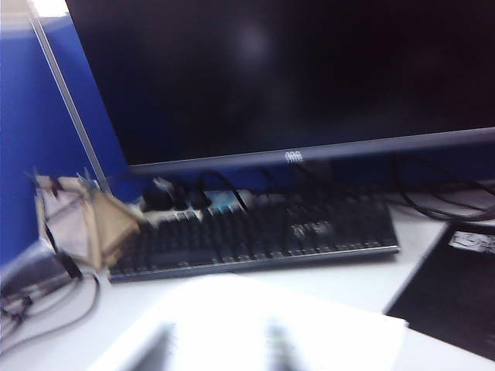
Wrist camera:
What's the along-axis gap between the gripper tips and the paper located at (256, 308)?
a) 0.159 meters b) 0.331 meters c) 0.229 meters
c
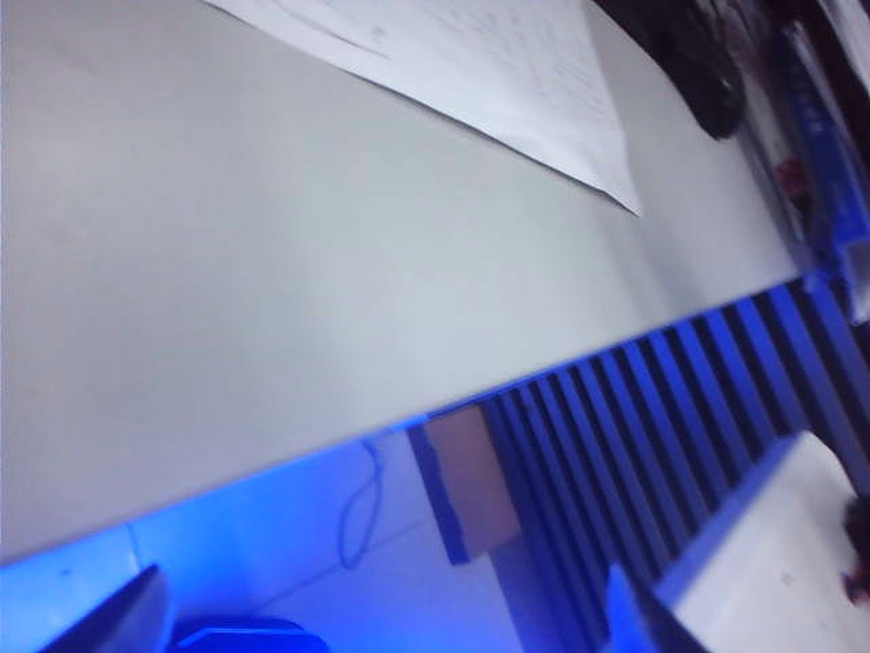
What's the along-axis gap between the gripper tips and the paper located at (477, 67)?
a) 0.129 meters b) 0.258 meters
b
